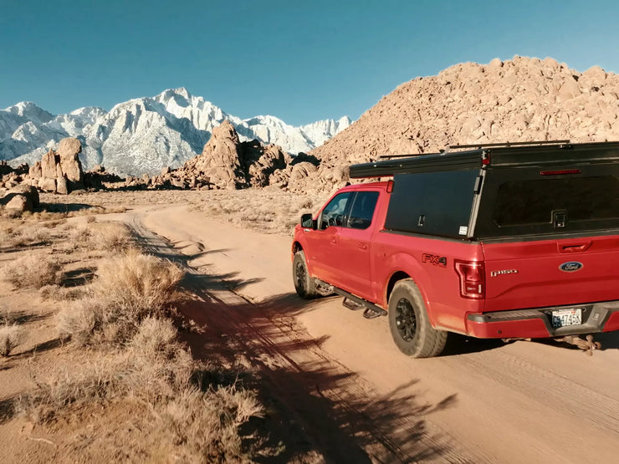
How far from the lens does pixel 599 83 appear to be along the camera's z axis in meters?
65.8

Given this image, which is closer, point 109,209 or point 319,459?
point 319,459

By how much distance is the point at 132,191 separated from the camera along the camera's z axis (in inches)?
3076

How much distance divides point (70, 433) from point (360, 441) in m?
2.22

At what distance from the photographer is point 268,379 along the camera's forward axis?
4.38m

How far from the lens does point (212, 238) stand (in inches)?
674

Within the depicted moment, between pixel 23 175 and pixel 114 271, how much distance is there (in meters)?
89.4

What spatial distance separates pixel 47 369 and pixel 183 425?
219cm

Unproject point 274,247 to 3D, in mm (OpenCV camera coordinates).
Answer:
(-1186, 514, 14039)

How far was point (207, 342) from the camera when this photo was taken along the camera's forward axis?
531 cm

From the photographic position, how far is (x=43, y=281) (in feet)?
24.3

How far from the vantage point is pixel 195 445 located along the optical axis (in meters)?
2.69

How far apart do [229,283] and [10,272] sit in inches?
163

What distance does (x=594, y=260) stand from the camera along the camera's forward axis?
4109 mm

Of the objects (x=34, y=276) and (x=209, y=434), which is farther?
(x=34, y=276)

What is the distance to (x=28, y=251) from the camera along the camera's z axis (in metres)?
12.0

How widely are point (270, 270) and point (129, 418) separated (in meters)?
7.46

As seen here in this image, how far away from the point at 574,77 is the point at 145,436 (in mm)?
84246

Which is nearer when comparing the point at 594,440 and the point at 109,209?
the point at 594,440

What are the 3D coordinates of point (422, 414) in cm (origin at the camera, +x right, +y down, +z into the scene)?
(106, 170, 384)

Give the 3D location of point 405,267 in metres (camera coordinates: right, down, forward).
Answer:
(1.13, 0.43, 4.86)

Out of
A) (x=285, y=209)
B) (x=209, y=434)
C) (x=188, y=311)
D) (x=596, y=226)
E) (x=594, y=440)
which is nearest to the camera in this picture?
(x=209, y=434)

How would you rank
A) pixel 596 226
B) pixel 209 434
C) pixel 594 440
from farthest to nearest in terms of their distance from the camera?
pixel 596 226, pixel 594 440, pixel 209 434
